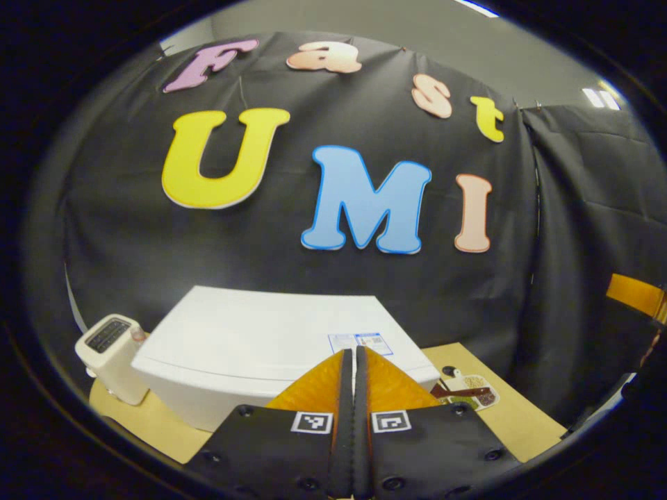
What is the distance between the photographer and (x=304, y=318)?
14.66 inches

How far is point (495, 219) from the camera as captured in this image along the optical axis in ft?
2.205

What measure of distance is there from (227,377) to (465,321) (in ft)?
2.685

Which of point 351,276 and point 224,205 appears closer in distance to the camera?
point 224,205

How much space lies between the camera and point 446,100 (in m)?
0.562

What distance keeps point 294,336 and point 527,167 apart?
114.1 centimetres

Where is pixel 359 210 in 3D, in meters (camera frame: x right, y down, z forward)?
(0.069, -0.120, 0.587)

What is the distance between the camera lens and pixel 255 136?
48.6cm

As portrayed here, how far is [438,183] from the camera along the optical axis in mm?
609

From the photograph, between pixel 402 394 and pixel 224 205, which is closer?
pixel 402 394

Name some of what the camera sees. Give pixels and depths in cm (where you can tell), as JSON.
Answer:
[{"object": "white boxy oven", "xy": [267, 347], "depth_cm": 27.4}, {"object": "tan wooden tabletop", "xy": [517, 416]}]

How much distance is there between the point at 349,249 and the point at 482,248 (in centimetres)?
50.4

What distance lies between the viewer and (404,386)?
87mm

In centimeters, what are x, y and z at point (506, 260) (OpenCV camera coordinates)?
(68.7, 4.2, 69.3)

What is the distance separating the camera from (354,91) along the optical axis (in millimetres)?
506

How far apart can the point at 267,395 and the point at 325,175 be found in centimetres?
54.4

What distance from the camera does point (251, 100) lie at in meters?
0.465

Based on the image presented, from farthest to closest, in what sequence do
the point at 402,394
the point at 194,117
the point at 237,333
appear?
the point at 194,117 > the point at 237,333 > the point at 402,394
